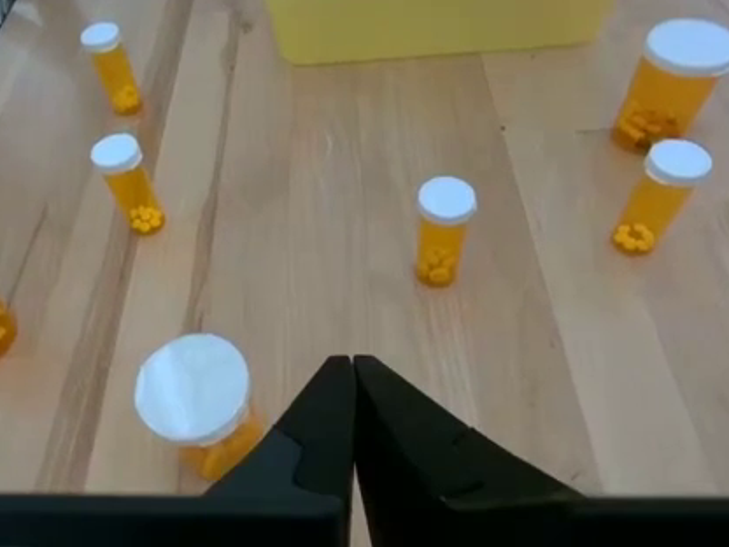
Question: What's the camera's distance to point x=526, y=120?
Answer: 394 millimetres

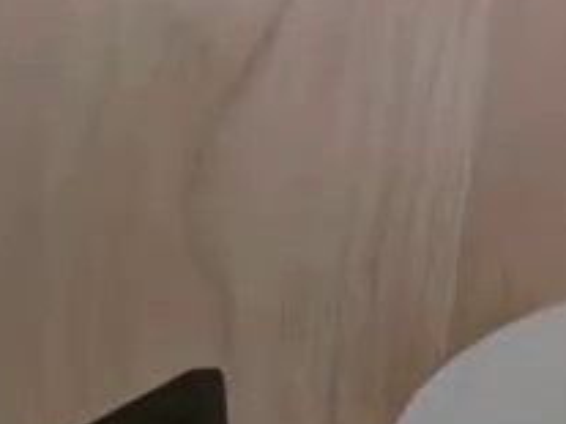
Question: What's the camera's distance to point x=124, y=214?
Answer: 124 millimetres

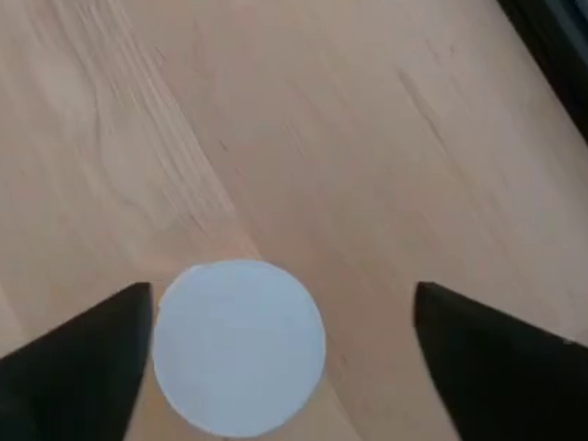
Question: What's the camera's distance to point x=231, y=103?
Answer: 194 millimetres

